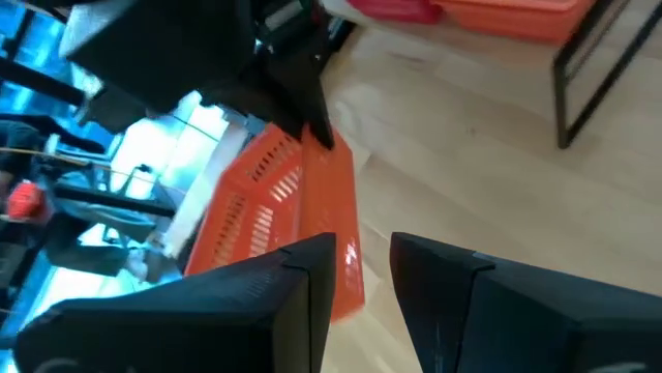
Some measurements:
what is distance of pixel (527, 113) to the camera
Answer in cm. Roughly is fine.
42
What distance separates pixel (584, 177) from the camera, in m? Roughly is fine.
0.37
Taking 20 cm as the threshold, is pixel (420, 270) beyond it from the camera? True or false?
false
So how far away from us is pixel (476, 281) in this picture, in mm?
62
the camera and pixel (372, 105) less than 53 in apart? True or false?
true
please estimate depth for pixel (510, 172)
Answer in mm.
414
